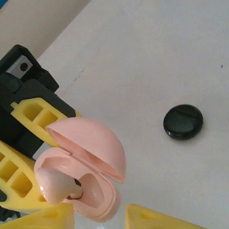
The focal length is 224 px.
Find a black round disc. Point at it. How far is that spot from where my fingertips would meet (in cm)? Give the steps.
Where the fingertips would meet: at (99, 213), depth ≈ 9.4 cm
Black round disc: at (182, 122), depth ≈ 28.1 cm
Forward = object depth − fingertip depth = 28.1 − 9.4 = 18.7 cm
Right of the fingertips ≈ 10.8 cm
Down from the fingertips ≈ -4.8 cm
Straight-line distance = √(forward² + right² + down²) = √(18.7² + 10.8² + (-4.8)²) = 22.1 cm
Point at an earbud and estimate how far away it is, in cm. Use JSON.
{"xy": [55, 186], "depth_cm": 9.1}
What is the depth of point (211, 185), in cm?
25.0
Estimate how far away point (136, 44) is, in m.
0.419
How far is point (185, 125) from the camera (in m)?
0.278
